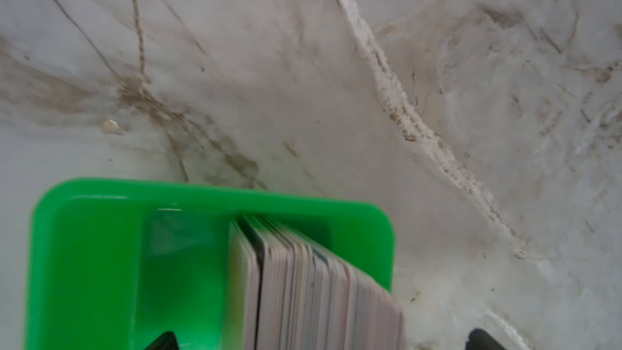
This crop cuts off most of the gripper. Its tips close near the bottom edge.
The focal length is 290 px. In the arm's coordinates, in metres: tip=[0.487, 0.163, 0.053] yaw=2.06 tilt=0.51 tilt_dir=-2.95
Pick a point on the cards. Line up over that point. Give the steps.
Cards: at (320, 328)
Spot straight below the gripper: (321, 347)
Error right in the image ≈ -0.003 m
Error up in the image ≈ 0.015 m
Image right, in the arm's axes = (cos(yaw), sin(yaw)) = (cos(2.06), sin(2.06)) = (-0.470, 0.883)
Image up, in the arm's axes = (-sin(yaw), cos(yaw)) = (-0.883, -0.470)
Move = error right × image right + error up × image up = -0.003 × (-0.470, 0.883) + 0.015 × (-0.883, -0.470) = (-0.012, -0.010) m
Goal = tip + move = (0.487, 0.163) + (-0.012, -0.010) = (0.475, 0.153) m
Distance to move = √((-0.012)² + (-0.010)²) = 0.016 m
Lined up already (within 0.02 m)? 0.016 < 0.02, so yes
